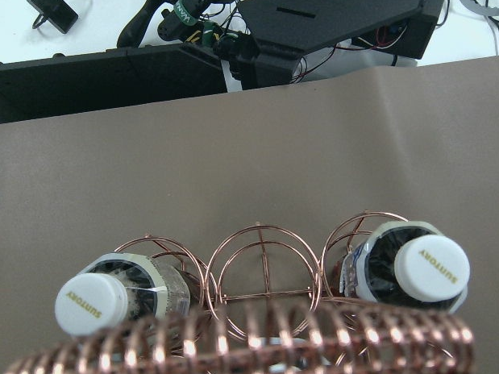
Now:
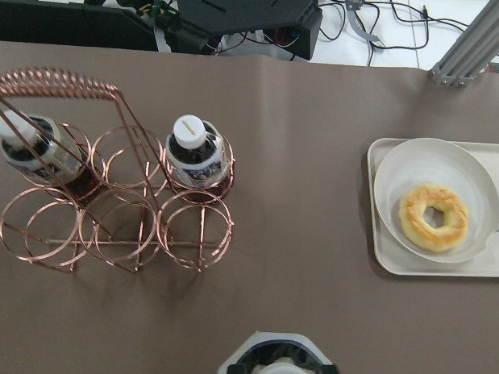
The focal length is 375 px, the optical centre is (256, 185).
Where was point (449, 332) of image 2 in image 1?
out of view
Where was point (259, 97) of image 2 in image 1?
[391, 127]
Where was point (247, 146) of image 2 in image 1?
[396, 203]
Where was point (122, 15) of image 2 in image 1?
[180, 52]
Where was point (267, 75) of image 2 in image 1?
[391, 92]
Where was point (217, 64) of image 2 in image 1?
[318, 93]
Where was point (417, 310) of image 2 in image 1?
out of view
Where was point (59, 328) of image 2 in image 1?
out of view
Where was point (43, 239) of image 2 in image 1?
out of view
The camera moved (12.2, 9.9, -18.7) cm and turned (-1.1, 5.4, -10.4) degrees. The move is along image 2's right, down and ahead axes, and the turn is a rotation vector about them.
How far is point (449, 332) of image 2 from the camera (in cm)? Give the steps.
Match in image 1: out of view, so can't triangulate
Estimated depth ≈ 53.2 cm
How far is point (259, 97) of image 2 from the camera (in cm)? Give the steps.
Match in image 1: (391, 127)
Lens distortion: small
Corrected for the turn = (391, 127) rotated by (1.1, -5.4, 10.4) degrees = (361, 143)
Disparity in x = 361 - 259 = 102 px
Pixels from centre = 361 - 256 = 105 px
Depth = (focal length · move right - pixels from centre · move ahead) / disparity = (375 · 12.2 - 105 · (-18.7)) / 102 = (4575 - (-1963.5)) / 102 = 6538.5 / 102 = 64.1 cm
